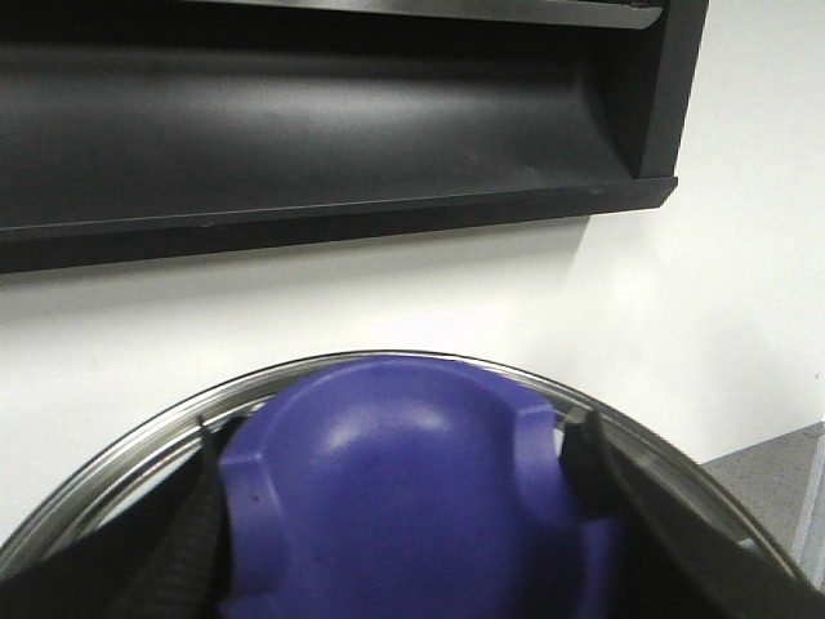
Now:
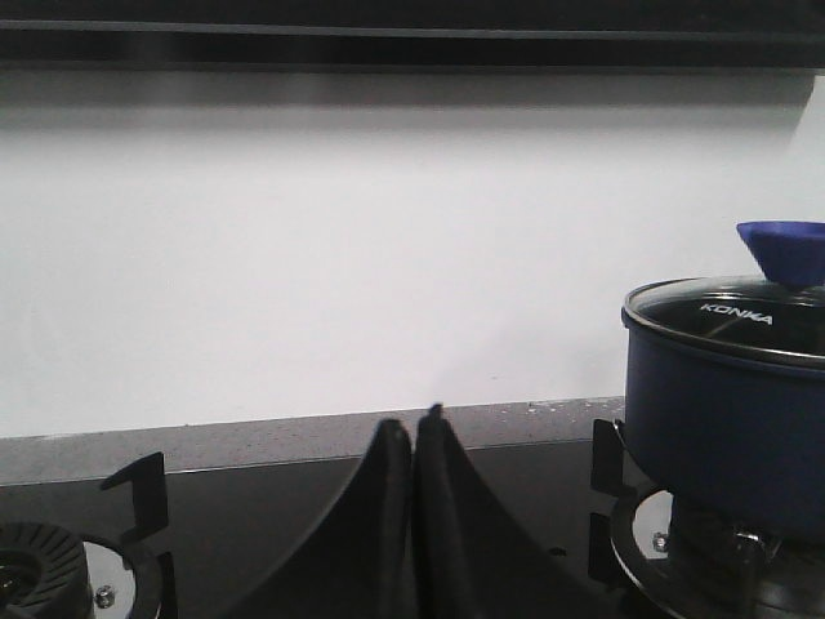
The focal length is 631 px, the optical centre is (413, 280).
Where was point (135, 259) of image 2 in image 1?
out of view
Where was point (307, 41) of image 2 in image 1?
out of view
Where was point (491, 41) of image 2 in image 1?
[184, 227]
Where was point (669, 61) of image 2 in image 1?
[441, 226]
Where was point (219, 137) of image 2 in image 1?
out of view
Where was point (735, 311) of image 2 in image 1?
out of view
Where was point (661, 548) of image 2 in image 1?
out of view
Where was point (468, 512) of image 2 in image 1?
on the gripper
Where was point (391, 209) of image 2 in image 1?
[57, 429]
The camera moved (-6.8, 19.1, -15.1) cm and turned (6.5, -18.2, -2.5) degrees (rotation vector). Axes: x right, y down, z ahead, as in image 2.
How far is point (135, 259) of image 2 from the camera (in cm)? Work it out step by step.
Match in image 1: out of view, so can't triangulate
Estimated depth ≈ 53.6 cm
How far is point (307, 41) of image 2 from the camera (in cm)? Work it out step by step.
Match in image 1: out of view, so can't triangulate
Estimated depth ≈ 46.4 cm
